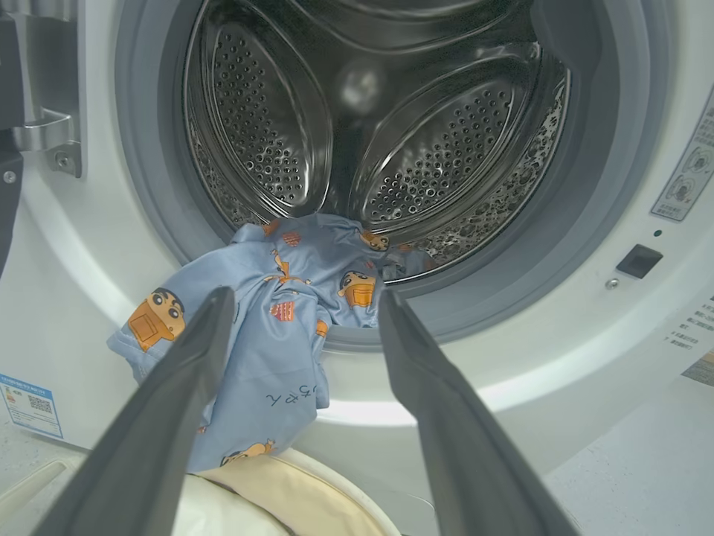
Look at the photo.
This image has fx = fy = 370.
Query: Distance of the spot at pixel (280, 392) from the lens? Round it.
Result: 28 cm
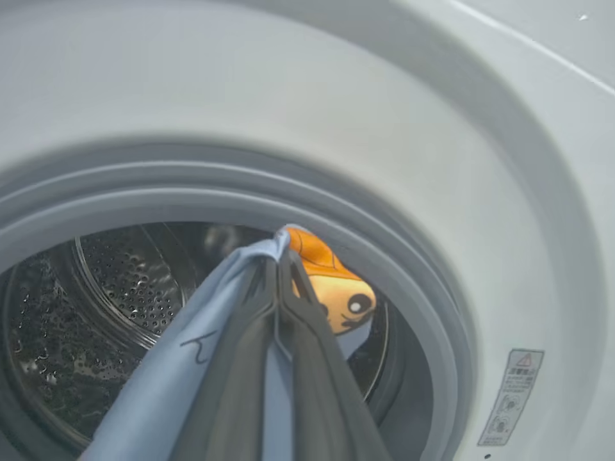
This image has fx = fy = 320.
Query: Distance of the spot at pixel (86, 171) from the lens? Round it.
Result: 12 cm
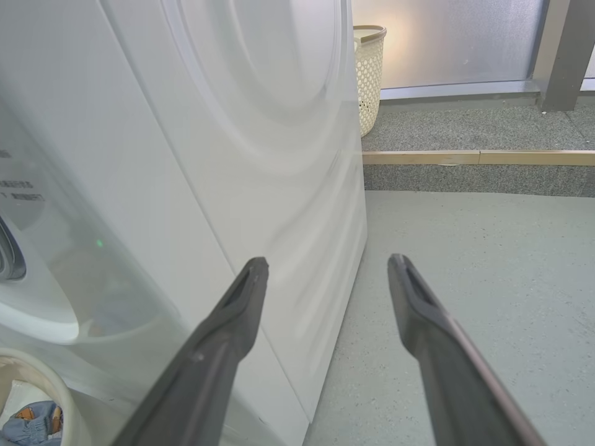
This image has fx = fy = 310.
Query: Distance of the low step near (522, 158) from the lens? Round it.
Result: 69 cm
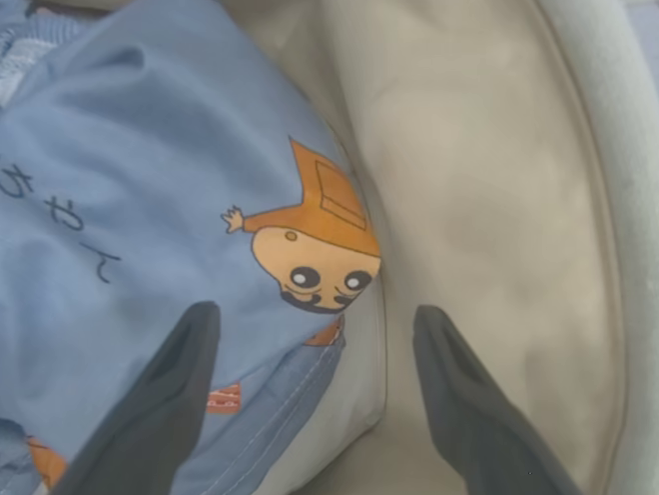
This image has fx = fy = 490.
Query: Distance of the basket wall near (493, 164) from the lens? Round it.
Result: 12 cm
